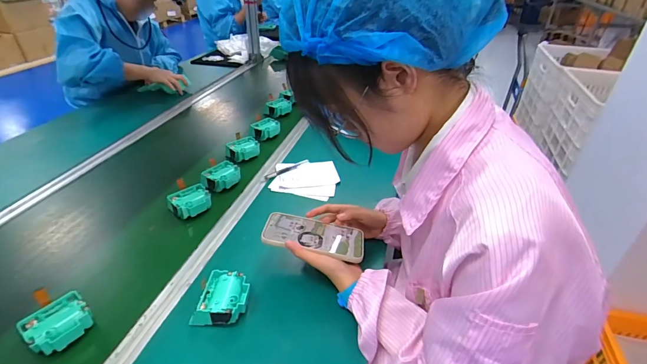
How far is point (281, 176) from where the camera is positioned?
84.3 centimetres

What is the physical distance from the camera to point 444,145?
40.2cm

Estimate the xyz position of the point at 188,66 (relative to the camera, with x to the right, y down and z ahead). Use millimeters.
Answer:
(-952, -815, 2437)

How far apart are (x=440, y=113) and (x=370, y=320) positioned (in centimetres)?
28.5

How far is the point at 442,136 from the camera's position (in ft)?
1.321

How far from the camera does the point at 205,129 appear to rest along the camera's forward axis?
4.119 ft

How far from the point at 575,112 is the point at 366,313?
4.178ft

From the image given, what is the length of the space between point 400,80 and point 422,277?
263 mm

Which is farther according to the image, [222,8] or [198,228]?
[222,8]

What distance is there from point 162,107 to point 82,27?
32.8 cm

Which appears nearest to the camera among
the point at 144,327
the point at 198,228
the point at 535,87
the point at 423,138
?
the point at 423,138

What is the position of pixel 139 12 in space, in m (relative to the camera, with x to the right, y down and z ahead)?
(-0.668, -0.617, 1.260)

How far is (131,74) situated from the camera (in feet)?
3.890

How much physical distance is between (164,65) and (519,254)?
1.509 metres

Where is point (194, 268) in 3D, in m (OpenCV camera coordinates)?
(-0.226, 0.151, 0.604)

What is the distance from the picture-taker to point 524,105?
192.9cm

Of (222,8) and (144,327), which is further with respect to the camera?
(222,8)

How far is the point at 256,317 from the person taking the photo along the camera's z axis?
53.1 centimetres

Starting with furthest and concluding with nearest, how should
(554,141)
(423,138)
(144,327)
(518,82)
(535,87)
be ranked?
(518,82), (535,87), (554,141), (144,327), (423,138)

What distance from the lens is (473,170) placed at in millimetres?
384

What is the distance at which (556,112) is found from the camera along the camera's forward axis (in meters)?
1.459

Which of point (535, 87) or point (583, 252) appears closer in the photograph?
point (583, 252)

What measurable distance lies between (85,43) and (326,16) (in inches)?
42.18
